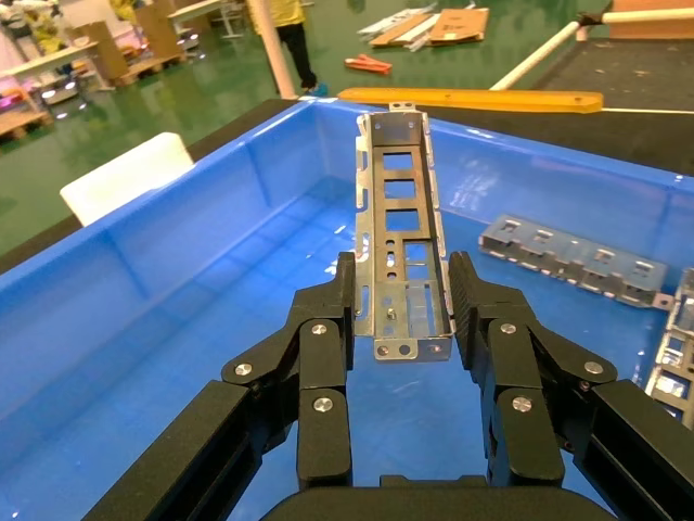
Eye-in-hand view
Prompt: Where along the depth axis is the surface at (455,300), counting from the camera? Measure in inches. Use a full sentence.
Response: Along the camera's viewing axis, the surface at (455,300) is 5.9 in out.

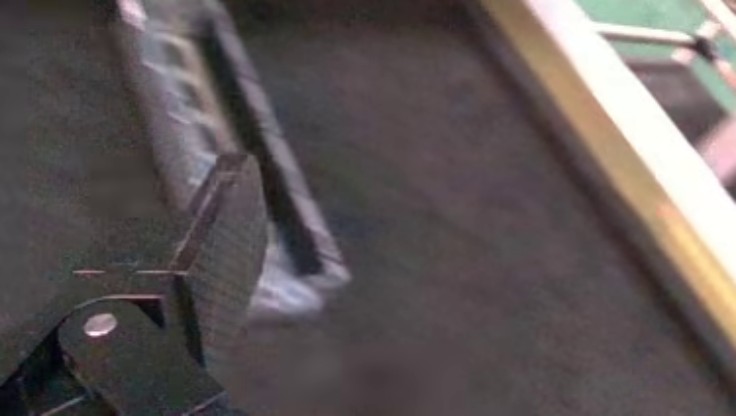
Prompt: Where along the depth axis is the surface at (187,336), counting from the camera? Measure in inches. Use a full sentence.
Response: Along the camera's viewing axis, the surface at (187,336) is 5.0 in out.

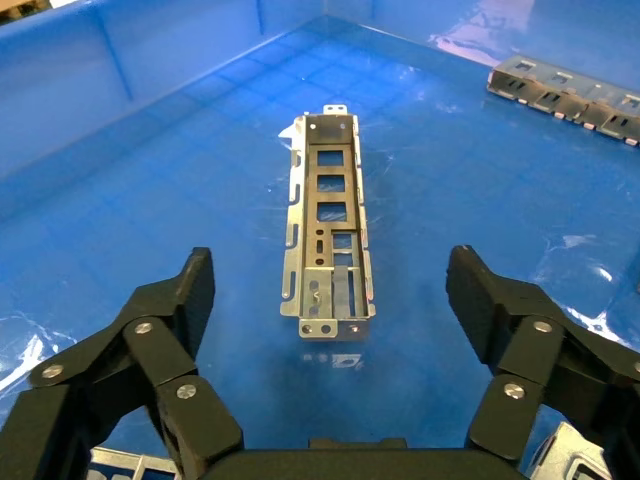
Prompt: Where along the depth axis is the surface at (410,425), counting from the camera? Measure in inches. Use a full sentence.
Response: Along the camera's viewing axis, the surface at (410,425) is 6.3 in out.

